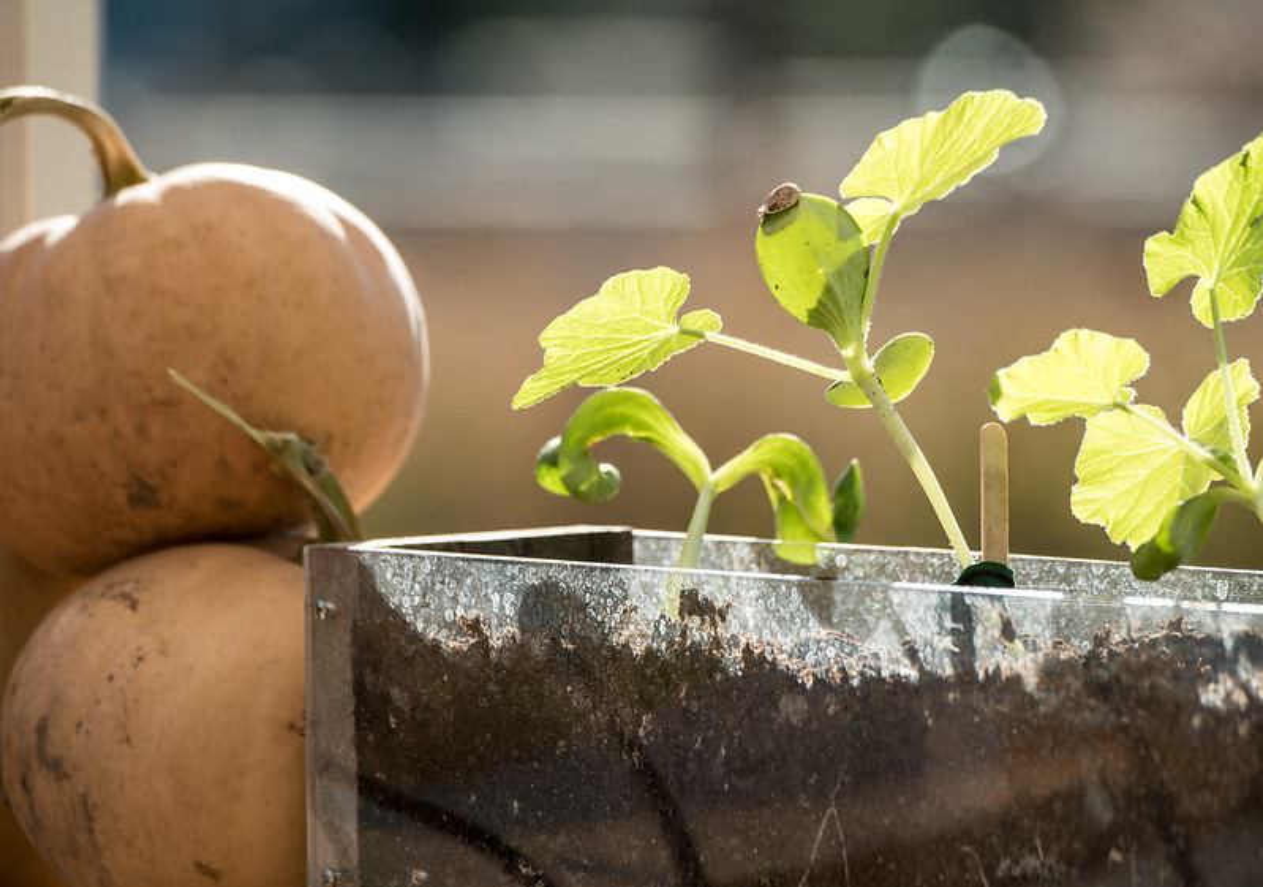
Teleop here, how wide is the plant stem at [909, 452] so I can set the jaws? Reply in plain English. The plant stem at [909, 452]: about 6 mm.
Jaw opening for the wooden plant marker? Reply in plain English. I'd estimate 9 mm.
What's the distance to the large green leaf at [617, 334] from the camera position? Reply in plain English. Close to 738 mm.
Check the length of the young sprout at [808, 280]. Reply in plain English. Roughly 204 mm.
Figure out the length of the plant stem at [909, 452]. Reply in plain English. It's 83 mm long.
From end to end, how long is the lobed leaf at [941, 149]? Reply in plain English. About 73 mm.
